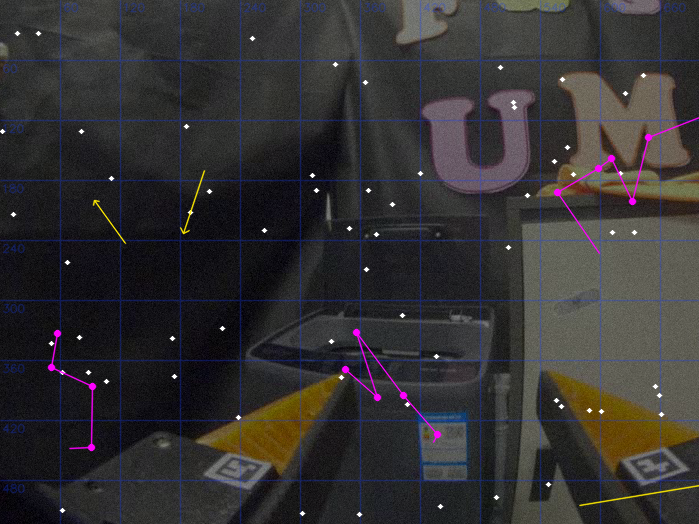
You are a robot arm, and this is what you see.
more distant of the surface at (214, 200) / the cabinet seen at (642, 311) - the surface at (214, 200)
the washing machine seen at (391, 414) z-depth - 45.7 centimeters
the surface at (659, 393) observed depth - 31.5 centimeters
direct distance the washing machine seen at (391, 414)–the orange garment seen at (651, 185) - 44.7 centimeters
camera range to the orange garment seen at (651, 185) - 29.3 centimeters
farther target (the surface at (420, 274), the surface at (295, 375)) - the surface at (420, 274)
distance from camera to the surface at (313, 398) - 13.5 centimeters
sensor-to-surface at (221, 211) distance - 71.7 centimeters
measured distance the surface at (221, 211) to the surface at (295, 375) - 39.5 centimeters
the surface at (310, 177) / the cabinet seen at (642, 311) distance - 81.8 centimeters
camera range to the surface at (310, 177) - 94.6 centimeters
